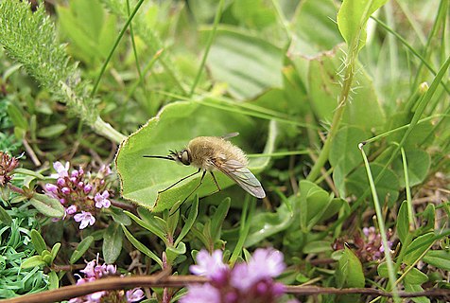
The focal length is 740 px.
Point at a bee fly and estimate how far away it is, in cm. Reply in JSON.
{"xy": [216, 161], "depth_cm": 11.1}
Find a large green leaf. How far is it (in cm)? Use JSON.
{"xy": [178, 138], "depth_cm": 12.9}
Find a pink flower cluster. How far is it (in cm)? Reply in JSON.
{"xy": [80, 192], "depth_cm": 11.3}
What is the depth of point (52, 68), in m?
0.120
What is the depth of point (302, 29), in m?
0.149
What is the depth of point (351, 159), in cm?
12.5
